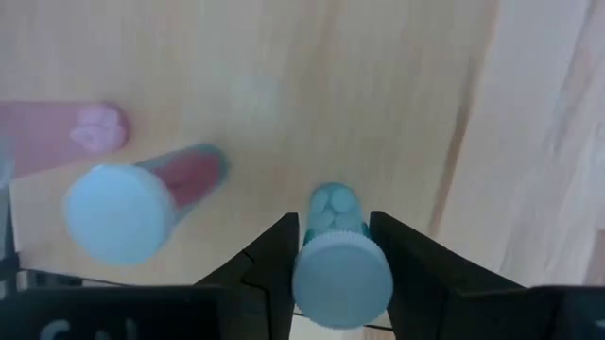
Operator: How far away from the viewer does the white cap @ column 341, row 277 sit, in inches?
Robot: From the lens, the white cap @ column 341, row 277 is about 3.0 inches away.
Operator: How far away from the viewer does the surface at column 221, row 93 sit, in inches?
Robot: From the lens, the surface at column 221, row 93 is about 5.1 inches away.
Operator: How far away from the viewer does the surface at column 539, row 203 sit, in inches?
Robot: From the lens, the surface at column 539, row 203 is about 7.0 inches away.
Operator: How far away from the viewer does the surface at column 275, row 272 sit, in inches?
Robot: From the lens, the surface at column 275, row 272 is about 2.6 inches away.
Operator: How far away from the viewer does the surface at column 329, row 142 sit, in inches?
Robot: From the lens, the surface at column 329, row 142 is about 5.1 inches away.
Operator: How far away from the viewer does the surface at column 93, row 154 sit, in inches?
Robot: From the lens, the surface at column 93, row 154 is about 5.1 inches away.
